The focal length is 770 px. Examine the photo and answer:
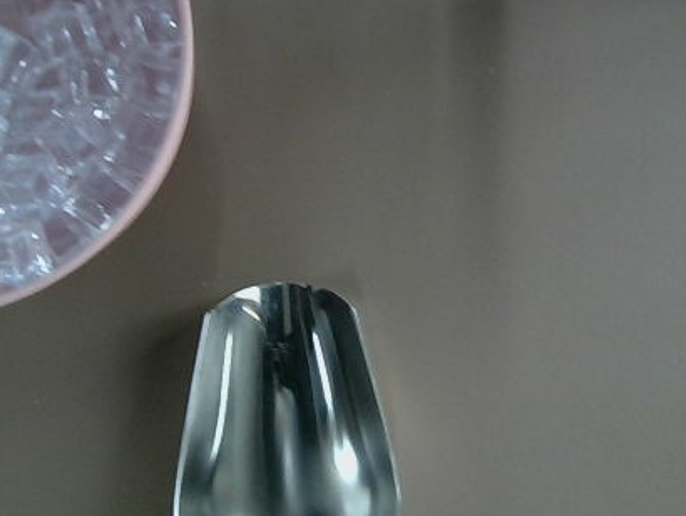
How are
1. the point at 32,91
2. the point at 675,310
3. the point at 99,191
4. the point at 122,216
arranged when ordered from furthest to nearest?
the point at 675,310
the point at 32,91
the point at 99,191
the point at 122,216

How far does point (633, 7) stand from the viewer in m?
0.36

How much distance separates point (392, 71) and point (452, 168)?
0.06 meters

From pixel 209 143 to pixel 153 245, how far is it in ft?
0.18

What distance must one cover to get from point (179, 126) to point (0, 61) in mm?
105

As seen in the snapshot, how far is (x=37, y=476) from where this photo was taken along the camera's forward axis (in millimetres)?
375

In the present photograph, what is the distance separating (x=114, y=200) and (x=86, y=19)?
9.1cm

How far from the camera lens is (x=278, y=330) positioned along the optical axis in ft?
1.17

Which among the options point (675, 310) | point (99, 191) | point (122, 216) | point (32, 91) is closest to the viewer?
point (122, 216)

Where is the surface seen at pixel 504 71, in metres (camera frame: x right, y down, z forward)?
(0.077, -0.089, 0.367)

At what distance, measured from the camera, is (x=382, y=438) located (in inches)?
13.51

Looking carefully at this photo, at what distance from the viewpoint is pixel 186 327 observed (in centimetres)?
37.2

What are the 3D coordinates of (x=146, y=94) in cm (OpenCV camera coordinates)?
(-8.2, -6.8, 32.0)

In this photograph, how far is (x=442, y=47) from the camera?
14.48 inches

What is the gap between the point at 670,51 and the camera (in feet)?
1.19

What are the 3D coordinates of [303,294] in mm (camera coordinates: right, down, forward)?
(-18, 17, 362)

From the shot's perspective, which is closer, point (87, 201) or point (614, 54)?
point (87, 201)

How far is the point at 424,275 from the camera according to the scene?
36.9cm

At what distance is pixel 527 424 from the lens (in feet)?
1.21

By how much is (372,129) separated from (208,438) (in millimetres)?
161

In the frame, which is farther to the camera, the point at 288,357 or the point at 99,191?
the point at 288,357

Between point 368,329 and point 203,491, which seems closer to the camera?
point 203,491

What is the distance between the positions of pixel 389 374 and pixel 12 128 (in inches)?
7.86
